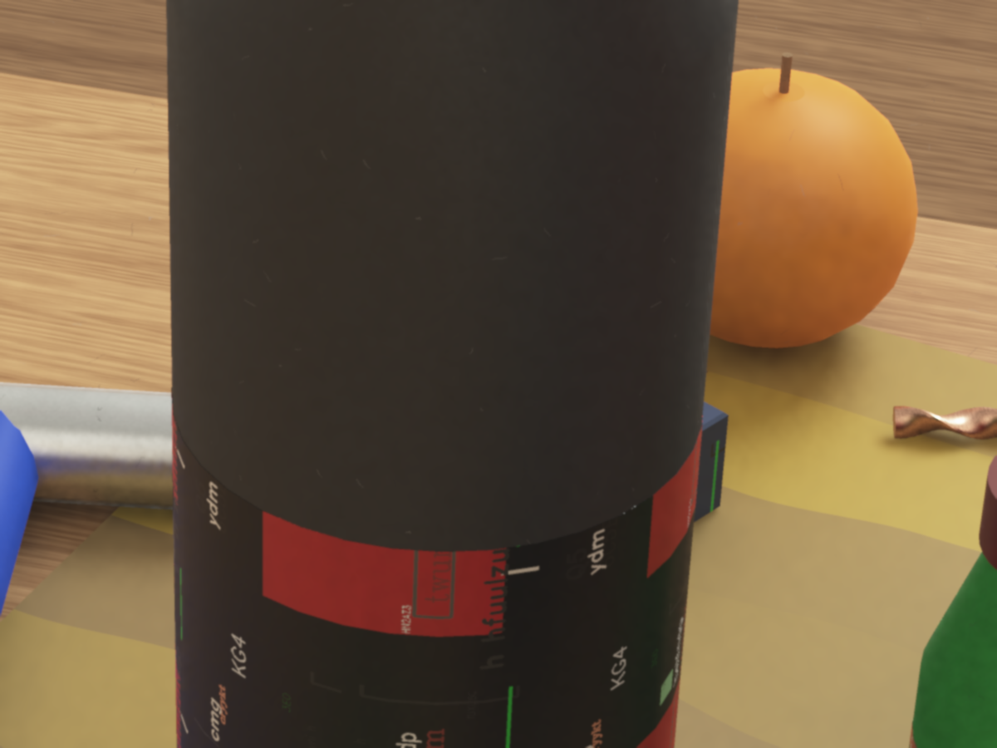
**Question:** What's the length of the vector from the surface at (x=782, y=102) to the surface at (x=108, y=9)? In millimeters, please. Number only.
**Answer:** 1972

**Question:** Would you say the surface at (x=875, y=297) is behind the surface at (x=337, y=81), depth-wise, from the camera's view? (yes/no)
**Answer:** yes

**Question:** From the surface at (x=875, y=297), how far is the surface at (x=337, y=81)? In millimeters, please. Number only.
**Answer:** 377

